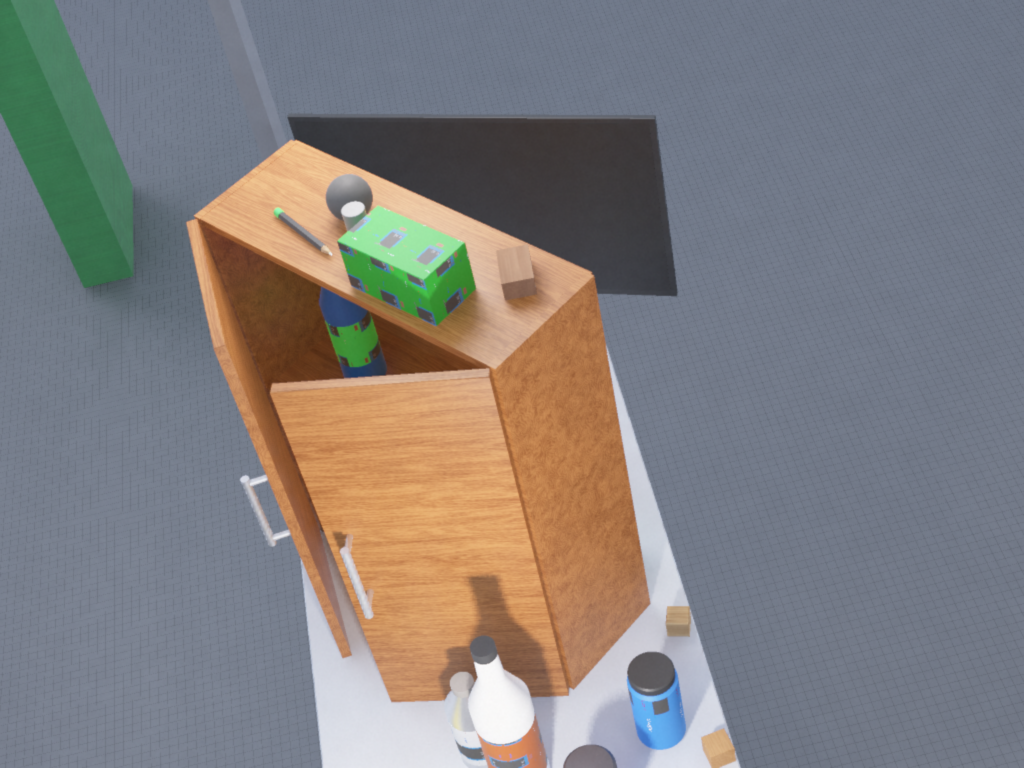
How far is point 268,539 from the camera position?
2.12m

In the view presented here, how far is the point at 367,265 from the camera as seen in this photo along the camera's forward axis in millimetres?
1825

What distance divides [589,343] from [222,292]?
490mm

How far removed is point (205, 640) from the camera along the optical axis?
11.019 feet

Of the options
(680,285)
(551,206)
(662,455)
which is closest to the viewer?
(551,206)

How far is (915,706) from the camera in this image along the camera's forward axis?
2.98 metres

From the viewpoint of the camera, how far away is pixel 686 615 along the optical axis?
2.21m

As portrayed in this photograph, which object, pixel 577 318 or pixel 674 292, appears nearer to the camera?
pixel 577 318

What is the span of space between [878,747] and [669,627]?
3.000 ft

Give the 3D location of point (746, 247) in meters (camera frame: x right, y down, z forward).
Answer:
(0.563, -0.328, 3.915)

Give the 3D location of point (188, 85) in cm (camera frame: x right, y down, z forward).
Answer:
(-95.2, -87.8, 479.6)

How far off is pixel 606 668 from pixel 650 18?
2.84 metres

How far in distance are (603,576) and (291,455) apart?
506 mm

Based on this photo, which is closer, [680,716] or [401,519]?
[401,519]

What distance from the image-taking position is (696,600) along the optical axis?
322.7 cm

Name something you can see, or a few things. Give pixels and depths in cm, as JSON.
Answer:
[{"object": "block", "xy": [678, 621], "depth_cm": 220.5}, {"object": "pencil", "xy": [301, 231], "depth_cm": 195.4}]

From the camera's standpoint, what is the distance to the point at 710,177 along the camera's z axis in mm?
4117

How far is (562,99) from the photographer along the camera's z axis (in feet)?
14.59
